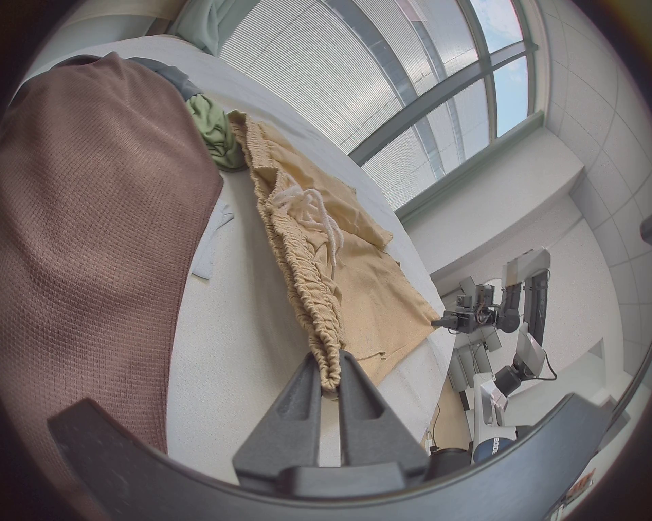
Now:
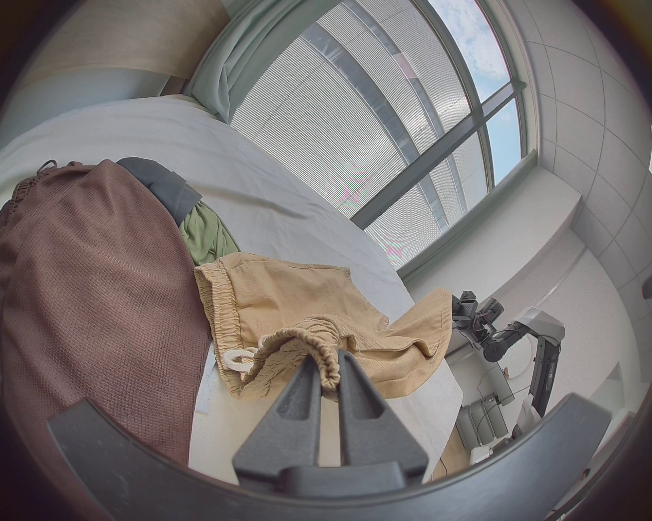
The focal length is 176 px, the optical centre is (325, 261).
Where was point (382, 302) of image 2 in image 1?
[383, 226]
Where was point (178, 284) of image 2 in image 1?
[185, 144]
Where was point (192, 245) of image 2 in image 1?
[198, 119]
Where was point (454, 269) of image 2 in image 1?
[450, 214]
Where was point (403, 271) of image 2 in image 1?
[400, 212]
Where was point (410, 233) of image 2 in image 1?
[407, 174]
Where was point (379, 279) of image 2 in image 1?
[378, 208]
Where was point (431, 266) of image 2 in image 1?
[427, 210]
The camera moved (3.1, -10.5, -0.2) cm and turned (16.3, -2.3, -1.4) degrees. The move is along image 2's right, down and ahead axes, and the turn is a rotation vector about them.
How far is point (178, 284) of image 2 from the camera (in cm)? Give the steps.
Match in image 1: (185, 144)
Lens distortion: too large to triangulate
Depth by eye ≈ 15.8 cm
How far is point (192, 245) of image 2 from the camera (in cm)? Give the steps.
Match in image 1: (198, 119)
Lens distortion: too large to triangulate
Depth by eye ≈ 19.4 cm
